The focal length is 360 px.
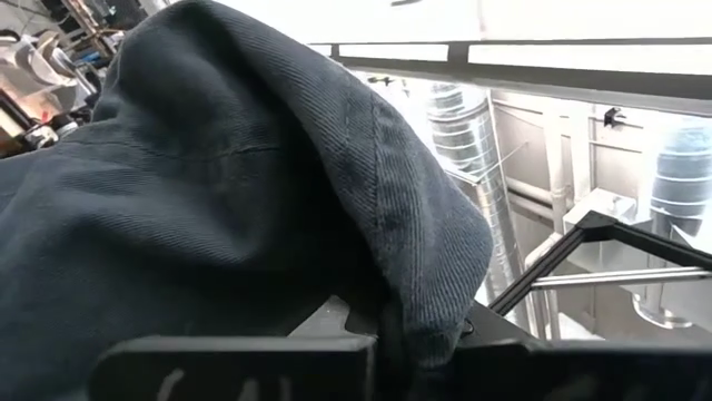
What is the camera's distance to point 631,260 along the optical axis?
2.588 ft

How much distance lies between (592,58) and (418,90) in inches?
64.61

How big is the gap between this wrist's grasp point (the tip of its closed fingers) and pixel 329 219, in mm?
28

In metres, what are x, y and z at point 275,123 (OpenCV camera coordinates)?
(-0.027, -0.026, 0.117)

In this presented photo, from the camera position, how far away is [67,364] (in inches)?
4.46

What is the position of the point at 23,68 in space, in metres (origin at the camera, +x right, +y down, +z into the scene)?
(-1.211, -0.490, 1.294)

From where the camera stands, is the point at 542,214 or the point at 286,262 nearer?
the point at 286,262

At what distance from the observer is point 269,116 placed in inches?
4.60

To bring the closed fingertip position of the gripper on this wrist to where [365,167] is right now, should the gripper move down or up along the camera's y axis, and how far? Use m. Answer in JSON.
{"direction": "up", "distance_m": 0.027}

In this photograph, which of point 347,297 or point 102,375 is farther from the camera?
point 347,297

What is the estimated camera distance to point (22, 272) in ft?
0.369

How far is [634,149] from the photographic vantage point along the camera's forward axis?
2.018 meters

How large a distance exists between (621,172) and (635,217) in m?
0.432

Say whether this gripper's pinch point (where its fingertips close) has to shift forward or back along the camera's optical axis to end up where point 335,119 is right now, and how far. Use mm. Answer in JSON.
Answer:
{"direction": "back", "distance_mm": 23}

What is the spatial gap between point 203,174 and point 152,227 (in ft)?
0.077

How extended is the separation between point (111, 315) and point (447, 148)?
2.843m

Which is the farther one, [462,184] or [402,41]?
[462,184]

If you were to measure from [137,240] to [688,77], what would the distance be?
1.277 metres

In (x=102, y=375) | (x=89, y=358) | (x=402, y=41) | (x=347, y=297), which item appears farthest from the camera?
(x=402, y=41)

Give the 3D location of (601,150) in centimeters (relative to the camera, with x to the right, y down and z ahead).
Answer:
(149.7, -32.6, 220.1)

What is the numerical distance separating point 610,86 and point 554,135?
51.51 inches

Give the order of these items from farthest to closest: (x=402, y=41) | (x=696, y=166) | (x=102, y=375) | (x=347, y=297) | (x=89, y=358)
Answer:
(x=402, y=41)
(x=696, y=166)
(x=89, y=358)
(x=347, y=297)
(x=102, y=375)

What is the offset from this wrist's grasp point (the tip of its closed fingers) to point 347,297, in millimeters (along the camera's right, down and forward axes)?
(-12, 0, -38)

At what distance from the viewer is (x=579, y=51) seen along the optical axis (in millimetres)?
1171

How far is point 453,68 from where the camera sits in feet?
5.580

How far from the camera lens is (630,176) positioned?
212.0 cm

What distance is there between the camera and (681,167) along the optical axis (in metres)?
1.317
